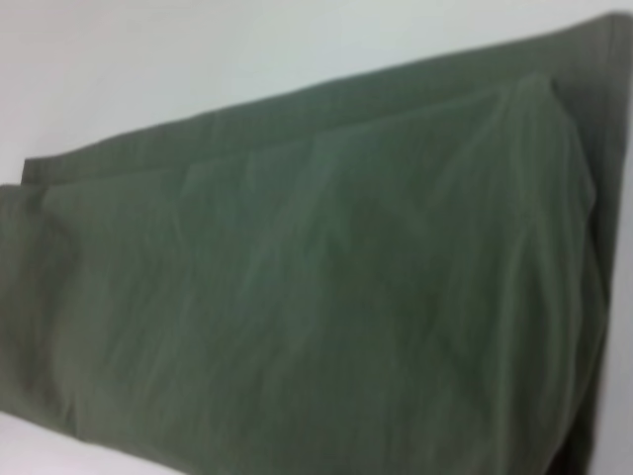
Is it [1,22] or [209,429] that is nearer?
[209,429]

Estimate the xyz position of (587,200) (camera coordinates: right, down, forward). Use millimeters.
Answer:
(108, -16, 247)

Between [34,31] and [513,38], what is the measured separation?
622mm

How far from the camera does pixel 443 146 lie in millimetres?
299

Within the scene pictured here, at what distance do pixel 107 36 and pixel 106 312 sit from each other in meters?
0.304

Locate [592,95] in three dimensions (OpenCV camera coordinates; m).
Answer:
(0.118, -0.063, 0.263)

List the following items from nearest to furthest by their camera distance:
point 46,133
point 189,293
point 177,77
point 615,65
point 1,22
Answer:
point 615,65
point 189,293
point 177,77
point 46,133
point 1,22

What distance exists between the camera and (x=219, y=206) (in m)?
0.387

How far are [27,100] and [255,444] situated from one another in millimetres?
519

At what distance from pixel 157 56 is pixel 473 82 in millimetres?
305

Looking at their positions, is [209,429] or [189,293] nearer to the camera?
[209,429]

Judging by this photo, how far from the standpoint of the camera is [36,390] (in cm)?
43.2

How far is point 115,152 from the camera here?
0.490 meters

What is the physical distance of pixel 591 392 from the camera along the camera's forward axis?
0.224m

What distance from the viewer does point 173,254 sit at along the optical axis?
0.397m

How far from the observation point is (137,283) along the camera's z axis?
40.8cm

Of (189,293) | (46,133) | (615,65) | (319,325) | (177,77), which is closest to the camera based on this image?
(615,65)

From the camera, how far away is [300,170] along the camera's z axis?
35.4 cm

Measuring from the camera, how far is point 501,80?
295 millimetres

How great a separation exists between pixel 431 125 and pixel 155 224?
0.211m

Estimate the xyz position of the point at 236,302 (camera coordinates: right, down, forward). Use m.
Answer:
(-0.049, 0.036, 0.343)

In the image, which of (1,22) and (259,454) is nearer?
(259,454)

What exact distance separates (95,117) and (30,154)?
0.358 ft
